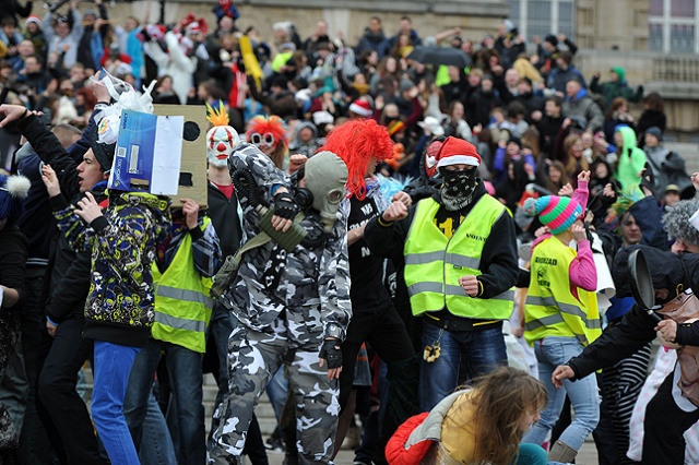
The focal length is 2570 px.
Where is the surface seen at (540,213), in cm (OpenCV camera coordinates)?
(131, -13, 1772)

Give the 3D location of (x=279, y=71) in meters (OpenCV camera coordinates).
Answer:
(-1.08, -2.47, 39.37)

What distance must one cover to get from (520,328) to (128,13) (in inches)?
1368

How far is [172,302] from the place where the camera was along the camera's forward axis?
618 inches

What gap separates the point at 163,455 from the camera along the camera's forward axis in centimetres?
1567

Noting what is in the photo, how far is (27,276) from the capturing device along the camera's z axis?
1653 centimetres

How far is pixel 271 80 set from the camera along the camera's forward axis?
1519 inches

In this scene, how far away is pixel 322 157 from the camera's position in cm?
1446

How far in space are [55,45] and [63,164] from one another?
75.0 feet

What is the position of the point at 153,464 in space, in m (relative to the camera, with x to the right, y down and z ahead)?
(-1.20, 1.42, 15.67)

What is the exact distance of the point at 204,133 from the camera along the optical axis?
1573cm

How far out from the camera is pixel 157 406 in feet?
52.3

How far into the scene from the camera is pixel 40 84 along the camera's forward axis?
3512cm

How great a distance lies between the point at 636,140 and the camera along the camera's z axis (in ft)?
104

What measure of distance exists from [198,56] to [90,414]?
22787mm

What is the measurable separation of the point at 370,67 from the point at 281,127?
23.5 meters

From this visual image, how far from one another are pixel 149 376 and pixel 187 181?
1219 mm

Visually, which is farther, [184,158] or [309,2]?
[309,2]

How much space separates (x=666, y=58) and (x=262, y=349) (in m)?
48.3

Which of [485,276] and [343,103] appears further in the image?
[343,103]

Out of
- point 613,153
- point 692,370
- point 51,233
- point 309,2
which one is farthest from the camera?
point 309,2

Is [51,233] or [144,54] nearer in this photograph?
[51,233]

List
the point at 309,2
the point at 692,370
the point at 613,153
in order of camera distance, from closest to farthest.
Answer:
the point at 692,370, the point at 613,153, the point at 309,2
